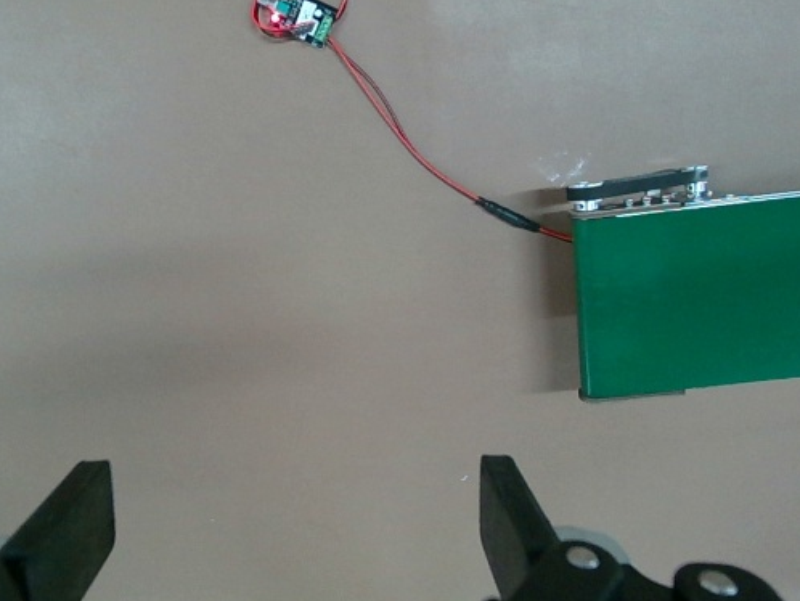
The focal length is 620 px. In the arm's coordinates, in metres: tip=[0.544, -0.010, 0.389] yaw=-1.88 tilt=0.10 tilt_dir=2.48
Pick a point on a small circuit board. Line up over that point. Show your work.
Small circuit board: at (310, 16)
Where the gripper would land: (343, 224)
Gap right in the picture: about -0.023 m
Gap up in the picture: about 0.176 m
Picture right, in the arm's axes = (cos(yaw), sin(yaw)) = (cos(-1.88), sin(-1.88)) = (-0.304, -0.953)
Picture up, in the arm's axes = (-sin(yaw), cos(yaw)) = (0.953, -0.304)
Move = gap right * picture right + gap up * picture up = -0.023 * (-0.304, -0.953) + 0.176 * (0.953, -0.304) = (0.175, -0.032) m
Goal = tip + move = (0.544, -0.010) + (0.175, -0.032) = (0.719, -0.042) m
Length of the move = sqrt(0.175^2 + (-0.032)^2) = 0.178 m
Lined up to begin with (within 0.02 m)? 0.178 >= 0.02, so no
